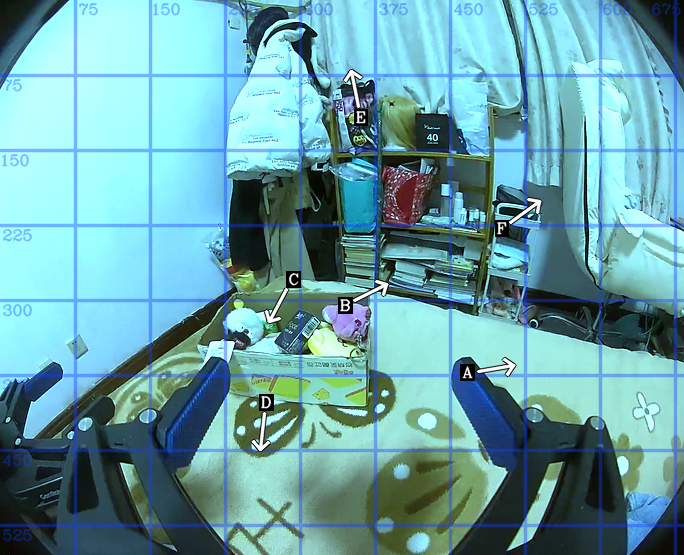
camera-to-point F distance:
98.1cm
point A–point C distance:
44.2cm
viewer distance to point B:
127.2cm
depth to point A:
38.8cm
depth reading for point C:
43.1cm
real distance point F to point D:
143.7cm
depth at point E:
101.7cm
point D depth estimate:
30.0cm
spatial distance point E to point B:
112.5cm
